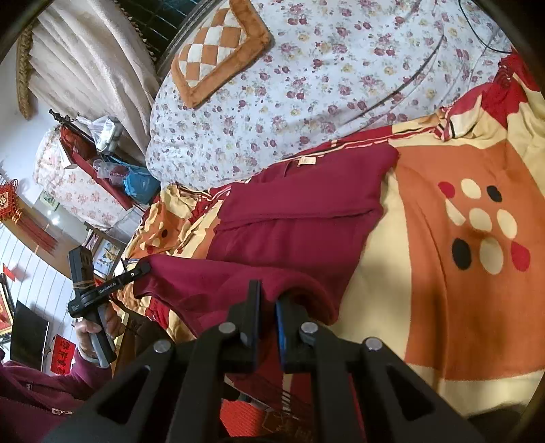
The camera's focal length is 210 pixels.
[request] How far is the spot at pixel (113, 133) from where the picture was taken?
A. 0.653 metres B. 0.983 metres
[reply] B. 0.983 metres
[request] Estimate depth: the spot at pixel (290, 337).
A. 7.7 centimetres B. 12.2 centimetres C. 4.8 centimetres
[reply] A. 7.7 centimetres
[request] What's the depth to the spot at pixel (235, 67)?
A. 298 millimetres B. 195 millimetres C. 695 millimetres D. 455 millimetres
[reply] D. 455 millimetres
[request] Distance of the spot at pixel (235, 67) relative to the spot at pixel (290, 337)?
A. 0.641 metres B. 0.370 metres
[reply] A. 0.641 metres
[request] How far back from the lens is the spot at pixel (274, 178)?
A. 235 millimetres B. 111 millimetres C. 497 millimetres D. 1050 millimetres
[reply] C. 497 millimetres
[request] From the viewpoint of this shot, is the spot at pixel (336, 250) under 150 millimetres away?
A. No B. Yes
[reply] A. No
